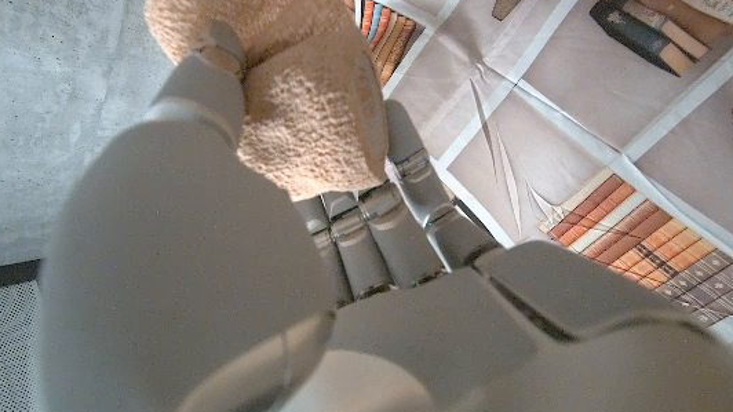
Question: Okay, how far behind the spot at (576, 186) does the spot at (61, 51) sit in inches?
Answer: ~9in

Question: Work out how far the spot at (649, 276) is from the camera's viewpoint. [inches]
Answer: ~16in

Question: Determine the distance from the spot at (61, 51) to the spot at (463, 193). [inches]
Answer: ~38in

Question: How much distance separates the camera from the spot at (601, 150) in inches?
Answer: ~17in

Question: Say whether the spot at (495, 217) sits closer to the lens than the spot at (29, 263) does. True or false?
Answer: true

Question: How much distance lies between the spot at (601, 150) and the spot at (495, 217), point to point in inches?
Answer: ~6in

Question: Estimate, in the real 3D scene, the distance from the spot at (29, 263) to the spot at (649, 276). [inches]
Answer: ~66in

